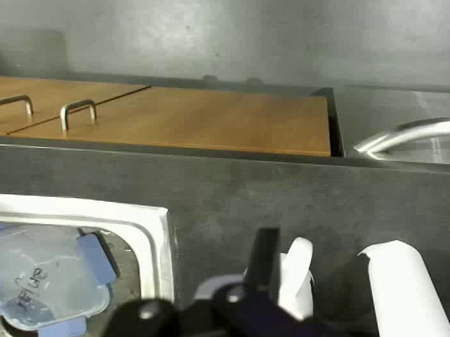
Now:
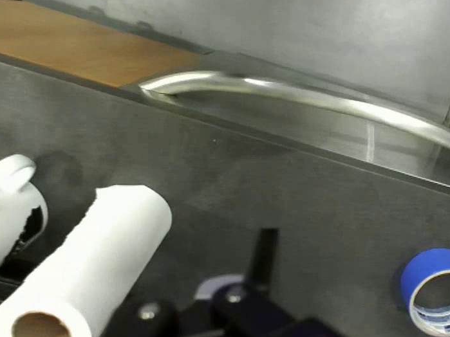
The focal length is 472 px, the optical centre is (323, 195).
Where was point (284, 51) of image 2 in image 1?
[386, 72]
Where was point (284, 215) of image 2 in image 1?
out of view
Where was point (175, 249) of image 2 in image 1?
hidden
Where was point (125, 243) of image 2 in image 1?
[432, 299]
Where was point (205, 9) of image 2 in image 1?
[306, 52]
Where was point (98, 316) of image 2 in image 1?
out of view
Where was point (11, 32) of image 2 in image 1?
[191, 123]
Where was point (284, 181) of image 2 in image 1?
out of view
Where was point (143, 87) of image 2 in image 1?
[360, 150]
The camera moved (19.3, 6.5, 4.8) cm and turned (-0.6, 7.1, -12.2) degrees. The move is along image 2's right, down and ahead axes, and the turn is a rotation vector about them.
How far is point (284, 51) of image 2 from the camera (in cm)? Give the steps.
Same point in image 1: (386, 72)
Lens distortion: small
With the camera's turn undone = (386, 72) rotated by (0.6, -7.1, 12.2) degrees = (352, 78)
Parallax in x = 352 - 284 = 68 px
Pixels from centre = 352 - 323 = 29 px
Depth = (focal length × move right - pixels from centre × move ahead) / parallax = (472 × 19.3 - 29 × 4.8) / 68 = (9109.6 - 139.2) / 68 = 8970.4 / 68 = 131.9 cm
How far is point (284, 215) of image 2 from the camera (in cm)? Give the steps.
Same point in image 1: out of view, so can't triangulate
Depth by eye ≈ 51.5 cm
